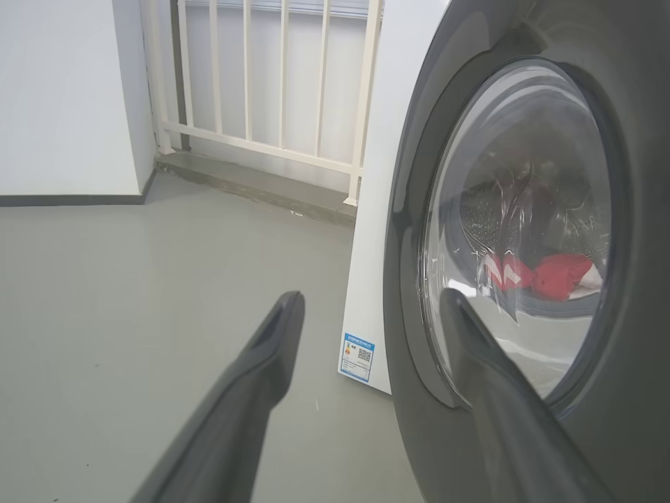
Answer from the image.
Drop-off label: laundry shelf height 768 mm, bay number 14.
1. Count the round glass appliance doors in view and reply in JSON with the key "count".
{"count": 1}
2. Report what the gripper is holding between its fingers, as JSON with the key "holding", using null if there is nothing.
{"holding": null}
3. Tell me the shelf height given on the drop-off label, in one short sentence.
The laundry shelf height is 768 mm.
4. Find the distance between the spot at (x=75, y=61) and the small blue label at (x=357, y=356).
5.1 ft.
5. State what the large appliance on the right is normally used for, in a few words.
Washing clothes
